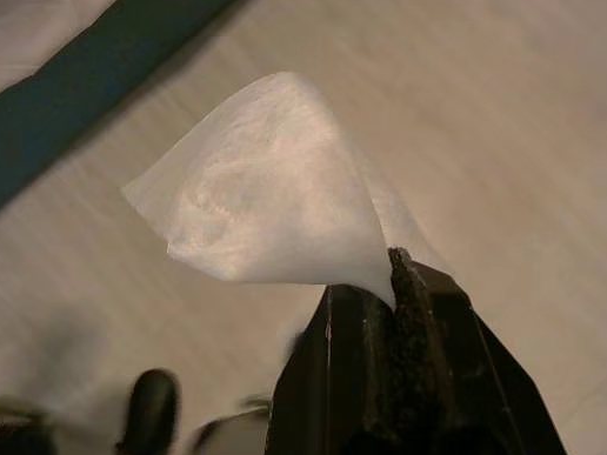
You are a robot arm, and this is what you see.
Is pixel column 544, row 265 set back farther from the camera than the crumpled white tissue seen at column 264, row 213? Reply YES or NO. YES
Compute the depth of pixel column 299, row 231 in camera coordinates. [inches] 3.2
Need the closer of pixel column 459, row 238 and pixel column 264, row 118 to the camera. pixel column 264, row 118
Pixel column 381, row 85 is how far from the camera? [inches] 28.9
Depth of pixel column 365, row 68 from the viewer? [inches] 29.3
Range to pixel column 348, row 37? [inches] 30.1
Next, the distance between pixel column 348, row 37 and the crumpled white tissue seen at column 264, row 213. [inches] 29.3
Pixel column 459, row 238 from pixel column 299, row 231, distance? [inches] 24.6
